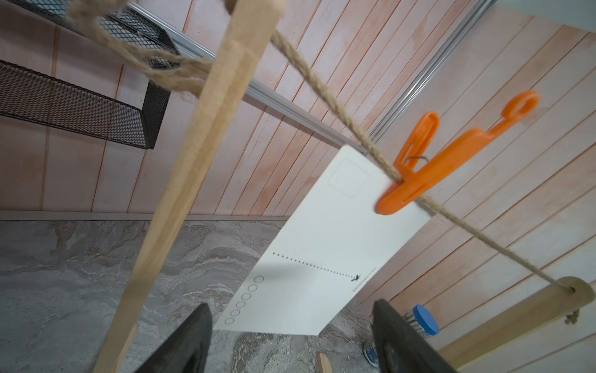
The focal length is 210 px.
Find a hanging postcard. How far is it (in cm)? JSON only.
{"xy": [322, 245], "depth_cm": 13.0}
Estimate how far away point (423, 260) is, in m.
0.708
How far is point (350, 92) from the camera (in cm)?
63.5
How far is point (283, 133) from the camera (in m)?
0.599
